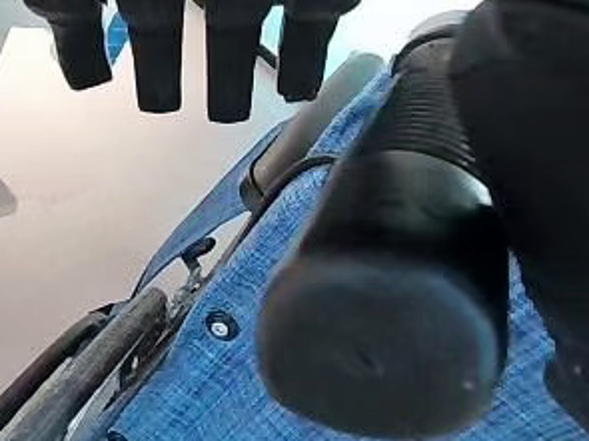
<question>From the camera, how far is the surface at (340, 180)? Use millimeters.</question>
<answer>Depth: 88 millimeters.</answer>
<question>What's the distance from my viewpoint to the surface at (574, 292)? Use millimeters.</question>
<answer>Estimated at 75 millimeters.</answer>
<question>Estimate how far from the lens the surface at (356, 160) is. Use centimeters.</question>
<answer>It's 9.3 centimeters away.</answer>
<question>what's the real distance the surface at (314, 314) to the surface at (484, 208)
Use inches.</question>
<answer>Estimated: 1.0 inches.</answer>
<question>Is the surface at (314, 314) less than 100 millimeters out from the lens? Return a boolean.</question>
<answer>True</answer>
